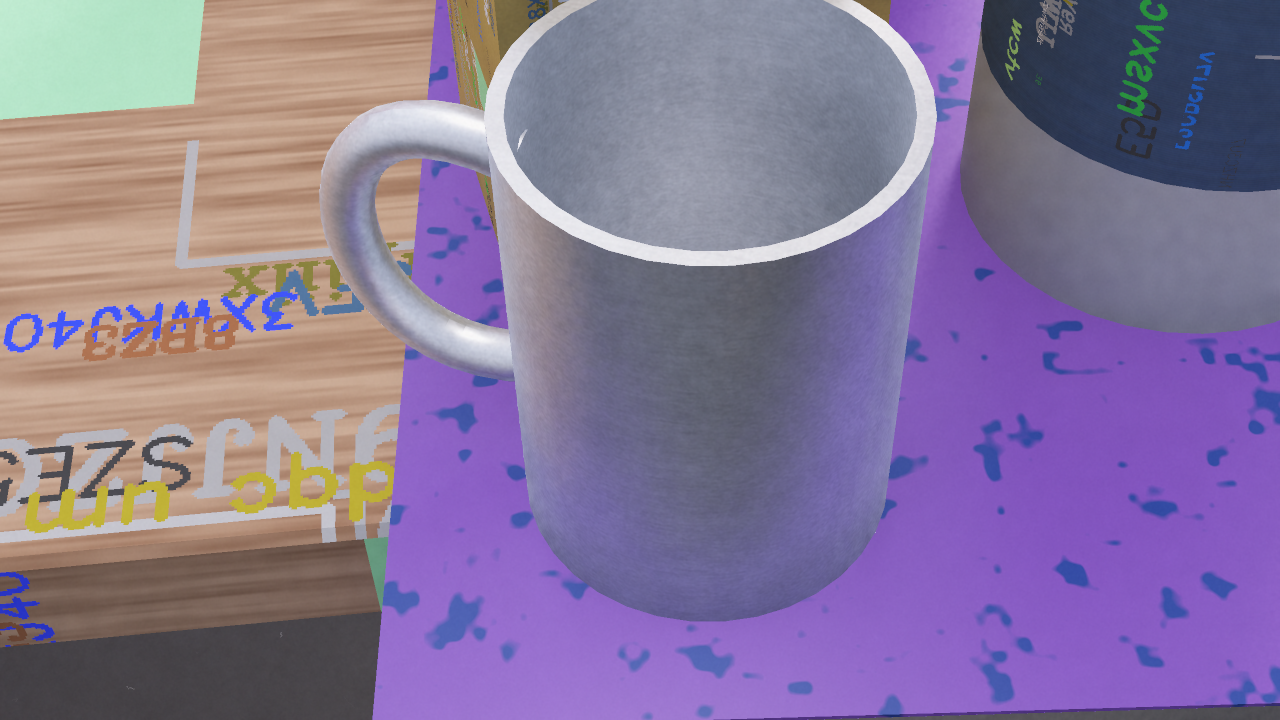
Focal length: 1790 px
- Let me know the depth of the mug near (670, 360).
a) 50.2 cm
b) 14.6 cm
c) 7.8 cm
d) 27.0 cm
- d
- whats closer to the camera pixel (717, 386) or pixel (840, 562)
a) pixel (840, 562)
b) pixel (717, 386)
- b
- pixel (243, 678) further from lens than pixel (930, 210)
a) No
b) Yes
- b
- Tell me the distance between the mug near (670, 360) and pixel (840, 562).
a) 4.3 cm
b) 7.4 cm
- b
- Is pixel (1163, 28) out past 20 cm from the camera?
a) Yes
b) No
- a
